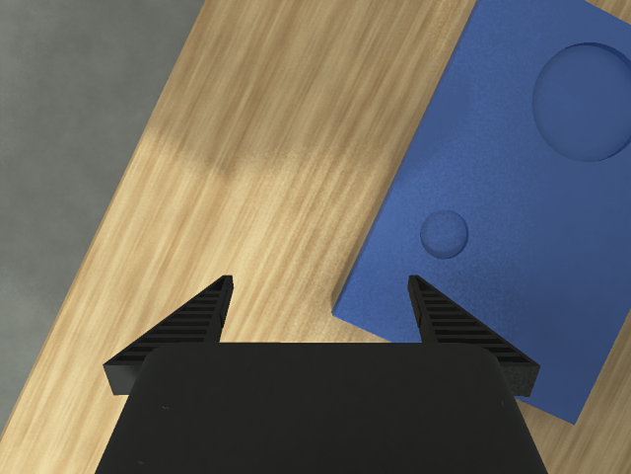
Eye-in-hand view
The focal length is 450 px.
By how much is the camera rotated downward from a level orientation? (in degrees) 86 degrees
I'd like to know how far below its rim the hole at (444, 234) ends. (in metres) 0.003 meters
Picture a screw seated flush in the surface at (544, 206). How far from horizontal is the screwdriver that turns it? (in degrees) 90 degrees
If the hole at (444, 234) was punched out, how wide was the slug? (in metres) 0.023 meters
